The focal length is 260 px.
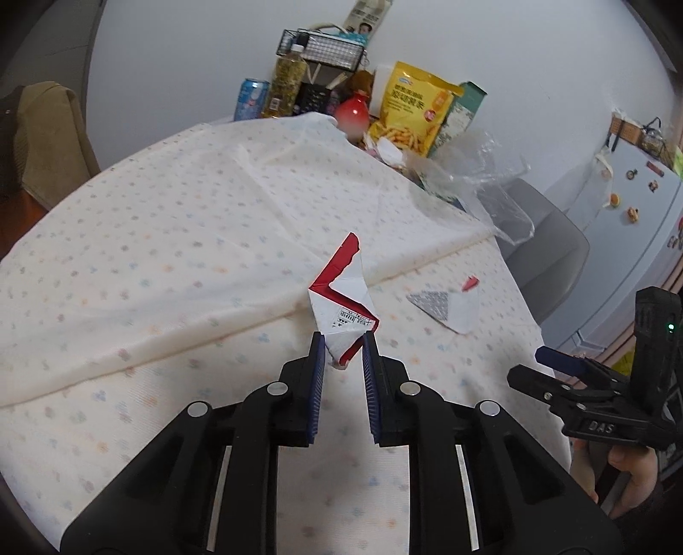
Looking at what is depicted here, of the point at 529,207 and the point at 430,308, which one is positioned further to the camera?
the point at 529,207

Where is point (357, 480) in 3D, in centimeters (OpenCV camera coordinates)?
(1.0, 12.6, 12.3)

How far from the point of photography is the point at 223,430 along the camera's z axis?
6.3 centimetres

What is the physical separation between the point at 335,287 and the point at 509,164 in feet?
1.220

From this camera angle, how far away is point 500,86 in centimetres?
65.5

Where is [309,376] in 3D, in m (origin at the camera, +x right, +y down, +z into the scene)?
(-0.011, 0.037, 0.088)

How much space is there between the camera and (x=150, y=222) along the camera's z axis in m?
0.205

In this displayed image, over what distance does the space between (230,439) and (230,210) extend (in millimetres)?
246

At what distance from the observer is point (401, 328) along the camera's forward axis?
22.8 centimetres

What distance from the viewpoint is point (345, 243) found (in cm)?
15.6

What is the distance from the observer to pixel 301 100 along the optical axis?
645 mm

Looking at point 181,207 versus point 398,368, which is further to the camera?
point 181,207

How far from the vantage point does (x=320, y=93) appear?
63.7cm

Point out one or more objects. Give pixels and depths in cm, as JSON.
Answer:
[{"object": "torn red-and-white carton scrap", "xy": [343, 299], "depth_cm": 14.7}]

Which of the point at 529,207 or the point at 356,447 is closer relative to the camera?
the point at 356,447

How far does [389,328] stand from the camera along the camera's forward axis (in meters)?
0.223

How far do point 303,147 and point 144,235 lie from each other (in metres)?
0.275

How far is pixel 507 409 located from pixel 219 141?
54.8 centimetres
